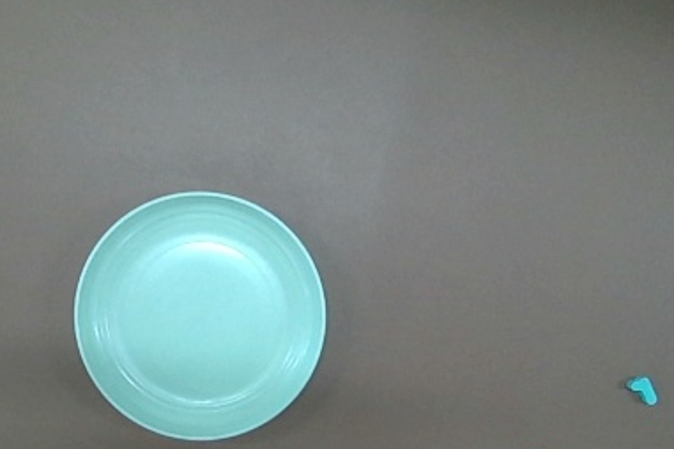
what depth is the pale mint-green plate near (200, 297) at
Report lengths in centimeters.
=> The camera is 55.8 centimeters from the pale mint-green plate near (200, 297).
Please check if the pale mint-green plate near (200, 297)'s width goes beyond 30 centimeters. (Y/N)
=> N
